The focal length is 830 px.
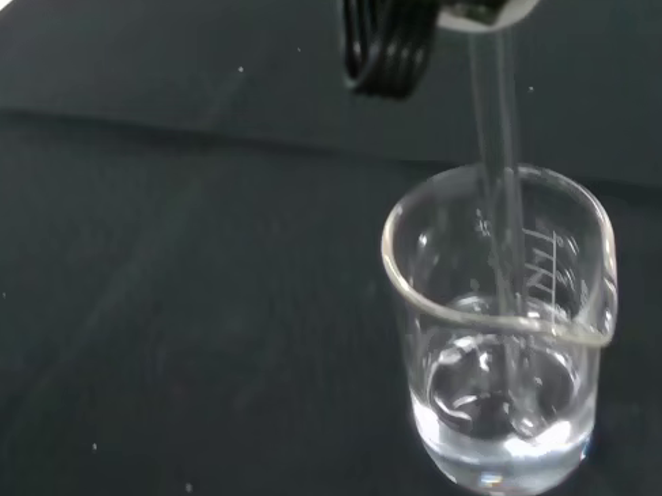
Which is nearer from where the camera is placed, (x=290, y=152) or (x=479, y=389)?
(x=479, y=389)

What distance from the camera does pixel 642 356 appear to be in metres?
0.323

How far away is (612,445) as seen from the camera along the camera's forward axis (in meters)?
0.299

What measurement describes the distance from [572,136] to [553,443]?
0.639ft

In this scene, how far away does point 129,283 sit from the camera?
39.5cm

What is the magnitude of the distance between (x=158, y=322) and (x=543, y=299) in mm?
173

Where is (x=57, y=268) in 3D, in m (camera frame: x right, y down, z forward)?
(-0.133, 0.010, 0.410)

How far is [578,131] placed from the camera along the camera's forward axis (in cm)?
42.1

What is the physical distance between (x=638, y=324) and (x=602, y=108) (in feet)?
0.471

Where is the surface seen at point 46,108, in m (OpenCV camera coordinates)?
(-0.174, -0.086, 0.514)

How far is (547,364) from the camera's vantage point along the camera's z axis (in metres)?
0.260

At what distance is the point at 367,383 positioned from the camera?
1.095 feet

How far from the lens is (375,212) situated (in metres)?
0.403

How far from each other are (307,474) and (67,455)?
9.8cm

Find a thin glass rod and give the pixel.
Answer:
(500, 192)

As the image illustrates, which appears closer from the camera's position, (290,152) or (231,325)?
(231,325)

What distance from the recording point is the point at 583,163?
40.4 cm

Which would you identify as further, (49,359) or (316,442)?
(49,359)

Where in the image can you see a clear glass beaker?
[500, 332]
